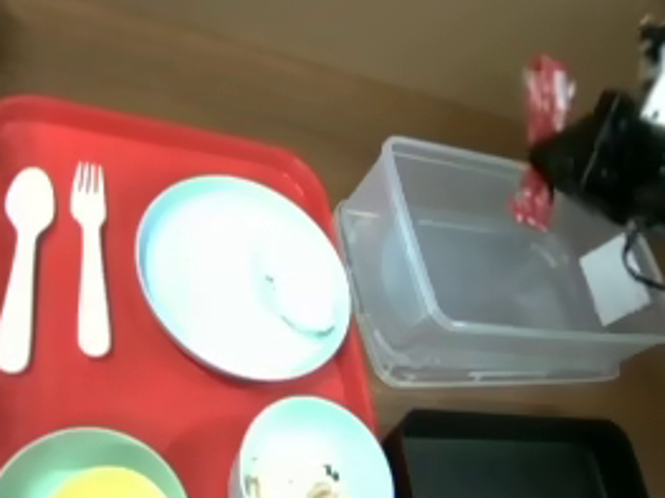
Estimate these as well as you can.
[request] Suppose someone pokes the red plastic serving tray at (140,393) so it slides left in the picture; does it go toward the centre or away from the centre of the frame?
[reply] away from the centre
[request] If the image were rotated 180 degrees, which side would the thin white plastic spoon at (29,206) be on, right or left?
[reply] right
[request] If the white fork at (89,173) were pushed to the right in the image, would it end up nearer the photo's centre?
[reply] yes
[request] Would the horizontal pixel coordinate of the centre be larger than that of the white fork at (89,173)?
[reply] yes
